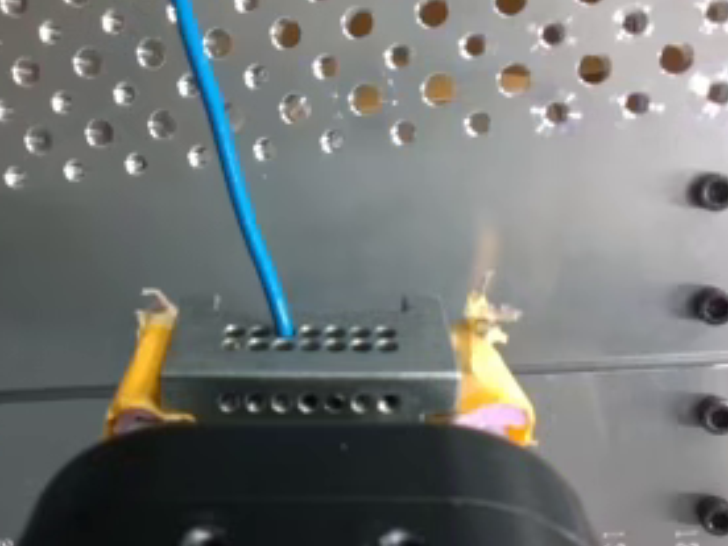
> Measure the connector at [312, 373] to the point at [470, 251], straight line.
12.0cm
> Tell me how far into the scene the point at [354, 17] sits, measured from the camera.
21.6cm
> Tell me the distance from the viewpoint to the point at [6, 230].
24.0cm
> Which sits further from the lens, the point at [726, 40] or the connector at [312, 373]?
the point at [726, 40]
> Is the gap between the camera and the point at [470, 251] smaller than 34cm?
yes
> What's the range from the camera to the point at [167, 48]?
22.3cm
